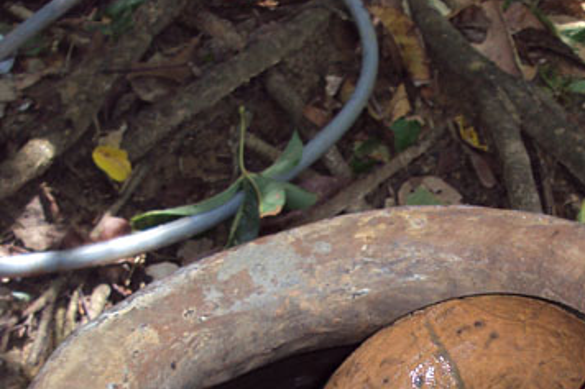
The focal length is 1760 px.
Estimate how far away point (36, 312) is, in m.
1.412
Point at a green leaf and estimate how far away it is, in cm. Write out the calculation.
Position in the image: (183, 209)
Opposite edges: (132, 225), (239, 189)
Size in the image = √((239 - 132)² + (225 - 189)²) = 113 px
Real size ≈ 9.0 cm
Distance = focal length · real size / size in the image = 1760 · 9.0 / 113 = 140.2 cm
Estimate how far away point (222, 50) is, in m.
1.483
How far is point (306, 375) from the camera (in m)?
1.020
